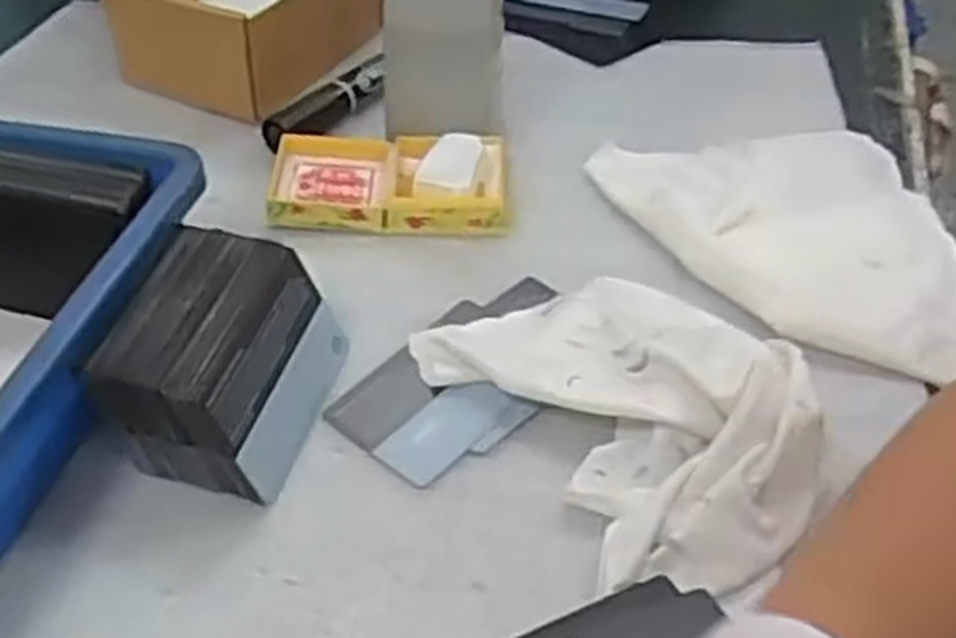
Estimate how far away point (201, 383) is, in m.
0.39
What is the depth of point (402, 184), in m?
0.51
